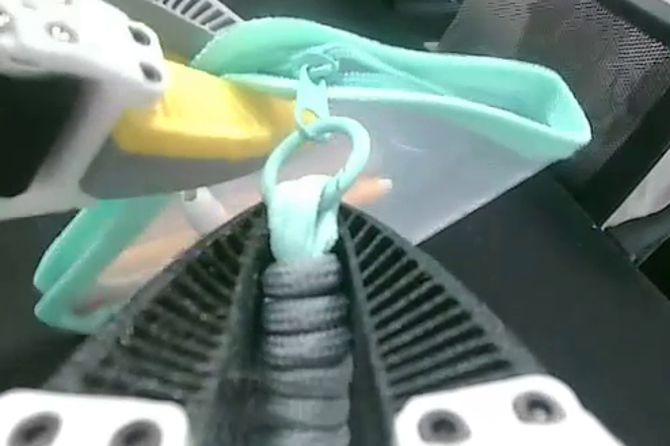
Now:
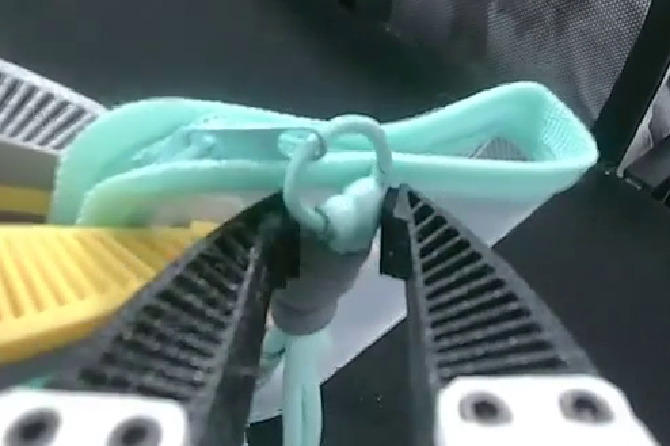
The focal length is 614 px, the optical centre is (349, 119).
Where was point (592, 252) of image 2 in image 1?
[563, 295]
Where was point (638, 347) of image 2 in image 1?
[586, 389]
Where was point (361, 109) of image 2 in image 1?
hidden
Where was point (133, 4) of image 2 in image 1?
out of view
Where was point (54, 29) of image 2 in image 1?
out of view
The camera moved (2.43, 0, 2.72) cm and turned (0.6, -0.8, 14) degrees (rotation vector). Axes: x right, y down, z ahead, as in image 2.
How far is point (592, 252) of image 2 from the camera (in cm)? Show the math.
In image 1: (563, 295)
Lens distortion: small
With the camera's turn undone = (563, 295) rotated by (-0.6, 0.8, -14) degrees = (611, 244)
Shift in x = 611 - 592 = 19 px
Pixels from centre = 611 - 349 = 262 px
Depth = (focal length * move right - pixels from centre * move ahead) / shift = (614 * 2.43 - 262 * 2.72) / 19 = (1492.02 - 712.64) / 19 = 779.38 / 19 = 41.0 cm
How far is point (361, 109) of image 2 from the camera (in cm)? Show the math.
In image 1: hidden, so can't triangulate
Depth by eye ~ 49.7 cm
